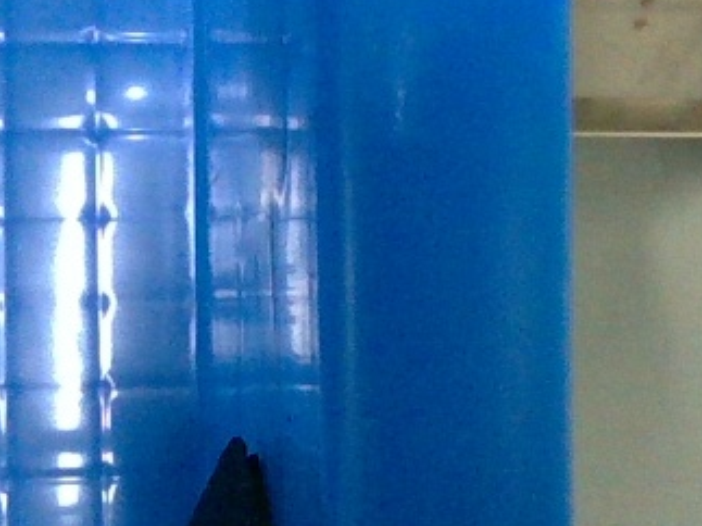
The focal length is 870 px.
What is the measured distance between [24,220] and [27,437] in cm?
5.2

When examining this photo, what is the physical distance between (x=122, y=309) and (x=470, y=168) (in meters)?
0.160

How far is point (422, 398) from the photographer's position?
0.061 meters

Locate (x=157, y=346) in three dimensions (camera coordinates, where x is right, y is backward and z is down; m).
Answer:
(-0.048, -0.211, 0.021)

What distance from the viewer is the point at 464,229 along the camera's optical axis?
0.202 ft

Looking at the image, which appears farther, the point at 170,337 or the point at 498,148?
the point at 170,337

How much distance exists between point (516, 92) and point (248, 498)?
0.048 metres

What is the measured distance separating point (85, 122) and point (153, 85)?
0.77 inches

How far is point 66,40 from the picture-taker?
20.6cm

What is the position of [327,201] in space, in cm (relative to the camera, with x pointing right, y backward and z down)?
(-0.2, -6.3, -0.4)

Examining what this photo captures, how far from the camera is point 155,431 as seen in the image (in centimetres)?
21.0

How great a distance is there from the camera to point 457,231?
0.061m

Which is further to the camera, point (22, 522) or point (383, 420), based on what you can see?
point (22, 522)

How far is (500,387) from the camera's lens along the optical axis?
2.44 inches

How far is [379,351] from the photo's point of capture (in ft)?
0.201

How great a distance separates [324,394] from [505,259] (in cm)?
1.6

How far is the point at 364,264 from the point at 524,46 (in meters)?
0.019

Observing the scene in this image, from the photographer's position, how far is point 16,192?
0.661ft

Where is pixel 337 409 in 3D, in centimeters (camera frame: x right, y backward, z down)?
(-0.1, -6.3, 1.0)

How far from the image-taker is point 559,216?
6.3 cm
